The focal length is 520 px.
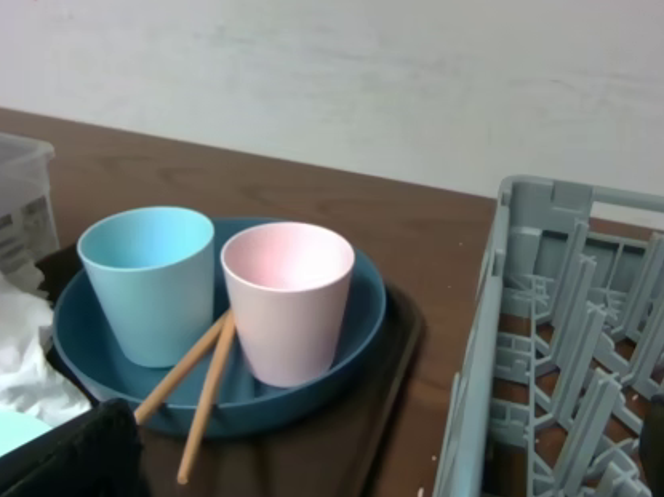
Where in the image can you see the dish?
(352, 328)

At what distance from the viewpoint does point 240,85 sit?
64.9cm

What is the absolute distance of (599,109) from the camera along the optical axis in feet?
1.652

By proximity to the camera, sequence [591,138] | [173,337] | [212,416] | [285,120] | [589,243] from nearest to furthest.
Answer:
[212,416] → [173,337] → [589,243] → [591,138] → [285,120]

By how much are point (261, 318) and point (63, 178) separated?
427mm

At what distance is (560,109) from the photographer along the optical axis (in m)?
0.519

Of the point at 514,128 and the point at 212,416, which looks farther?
the point at 514,128

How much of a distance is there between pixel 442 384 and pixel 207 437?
0.148 meters

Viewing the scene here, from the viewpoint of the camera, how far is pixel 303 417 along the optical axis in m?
0.306

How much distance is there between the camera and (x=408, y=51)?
0.553 m

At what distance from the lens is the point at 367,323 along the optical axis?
0.348 metres

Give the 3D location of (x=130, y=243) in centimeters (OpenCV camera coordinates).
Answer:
(-12.6, -0.3, 33.9)

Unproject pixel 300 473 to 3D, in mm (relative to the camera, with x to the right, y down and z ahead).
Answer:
(-16, 119, 275)

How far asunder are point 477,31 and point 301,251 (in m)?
0.335

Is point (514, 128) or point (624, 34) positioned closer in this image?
point (624, 34)

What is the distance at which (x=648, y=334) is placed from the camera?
316mm

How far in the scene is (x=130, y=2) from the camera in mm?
654

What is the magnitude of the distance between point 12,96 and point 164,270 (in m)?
0.682
